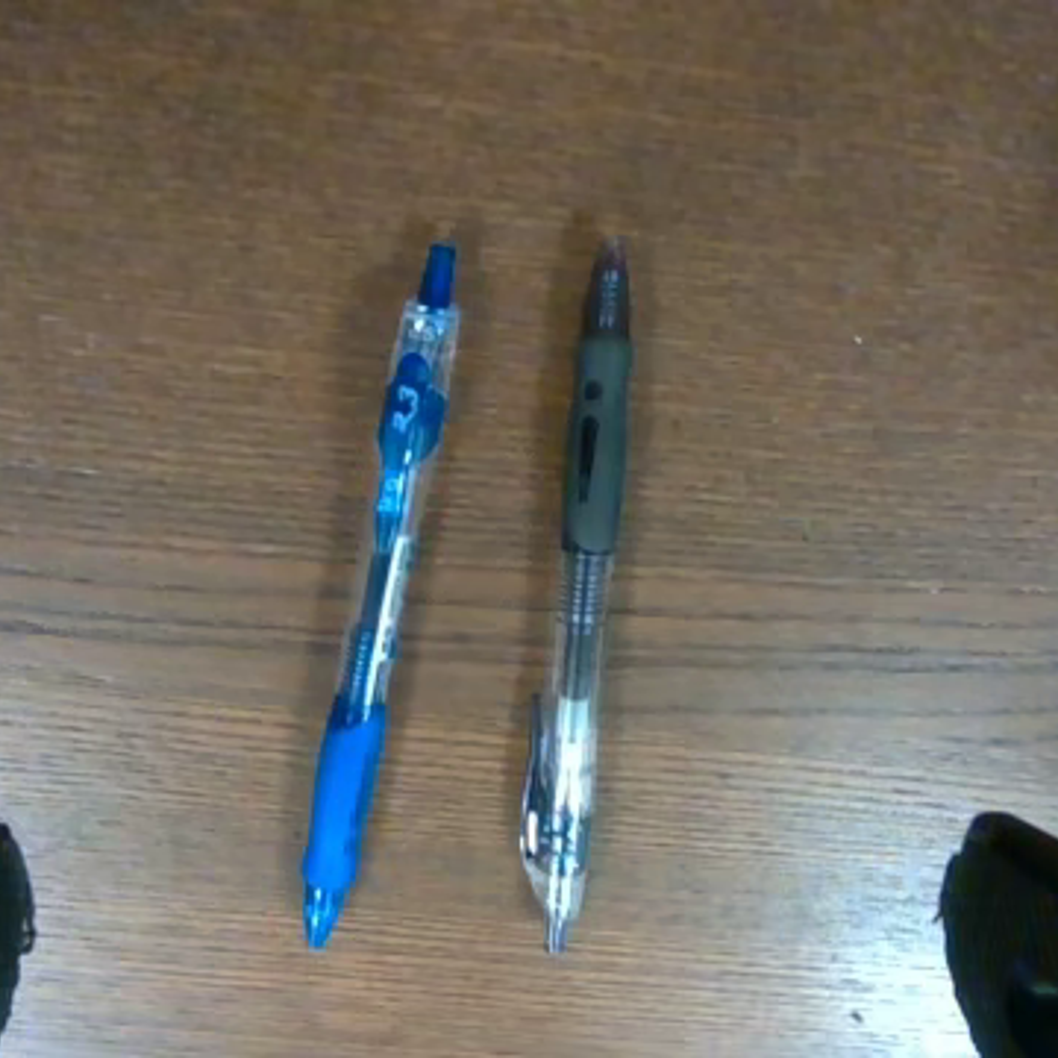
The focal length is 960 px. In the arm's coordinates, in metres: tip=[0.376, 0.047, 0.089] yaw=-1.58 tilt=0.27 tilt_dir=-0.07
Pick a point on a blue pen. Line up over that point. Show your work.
Blue pen: at (427, 324)
Going straight down, the gripper lands at: (486, 606)
Gap right in the picture ≈ -0.012 m
Gap up in the picture ≈ 0.055 m
Picture right, in the arm's axes = (cos(yaw), sin(yaw)) = (cos(-1.58), sin(-1.58)) = (-0.009, -1.000)
Picture up, in the arm's axes = (-sin(yaw), cos(yaw)) = (1.000, -0.009)
Move = gap right × picture right + gap up × picture up = -0.012 × (-0.009, -1.000) + 0.055 × (1.000, -0.009) = (0.055, 0.012) m
New position = tip + move = (0.376, 0.047) + (0.055, 0.012) = (0.431, 0.059) m
Distance to move = √(0.055² + 0.012²) = 0.056 m
Lined up before moving (within 0.02 m)? 0.056 ≥ 0.02, so no
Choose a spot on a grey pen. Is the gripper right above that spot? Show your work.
Grey pen: at (565, 730)
Going straight down, the gripper lands at: (486, 606)
Gap right in the picture ≈ 0.016 m
Gap up in the picture ≈ -0.024 m
Picture right, in the arm's axes = (cos(yaw), sin(yaw)) = (cos(-1.58), sin(-1.58)) = (-0.009, -1.000)
Picture up, in the arm's axes = (-sin(yaw), cos(yaw)) = (1.000, -0.009)
Move = gap right × picture right + gap up × picture up = 0.016 × (-0.009, -1.000) + (-0.024) × (1.000, -0.009) = (-0.024, -0.016) m
New position = tip + move = (0.376, 0.047) + (-0.024, -0.016) = (0.352, 0.031) m
Distance to move = √((-0.024)² + (-0.016)²) = 0.029 m
Lined up (within 0.02 m)? 0.029 ≥ 0.02, so no
